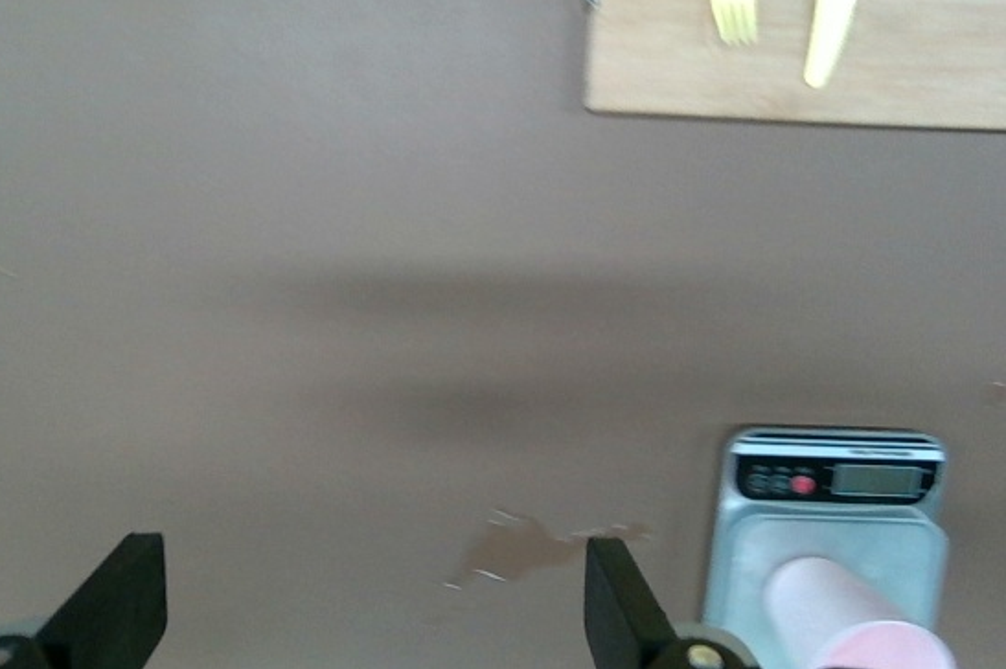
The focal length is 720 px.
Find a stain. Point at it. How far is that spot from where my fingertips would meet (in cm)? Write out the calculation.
Where the fingertips would meet: pixel (378, 552), depth ≈ 16.4 cm
Stain: pixel (514, 546), depth ≈ 50.5 cm
Forward = object depth - fingertip depth = 50.5 - 16.4 = 34.1 cm
Right of the fingertips ≈ 7.5 cm
Down from the fingertips ≈ 12.5 cm
Straight-line distance = sqrt(forward^2 + right^2 + down^2) = sqrt(34.1^2 + 7.5^2 + 12.5^2) = 37.1 cm
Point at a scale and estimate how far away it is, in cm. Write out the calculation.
Location: (848, 497)
Opposite edges: (714, 543), (942, 572)
Apparent size = sqrt((942 - 714)^2 + (572 - 543)^2) = 230 px
Real size ≈ 14.6 cm
Depth = focal length * real size / apparent size = 720 * 14.6 / 230 = 45.7 cm
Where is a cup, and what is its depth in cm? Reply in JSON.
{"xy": [832, 620], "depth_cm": 39.4}
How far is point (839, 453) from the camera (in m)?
0.465
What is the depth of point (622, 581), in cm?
12.8
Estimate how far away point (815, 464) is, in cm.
46.7
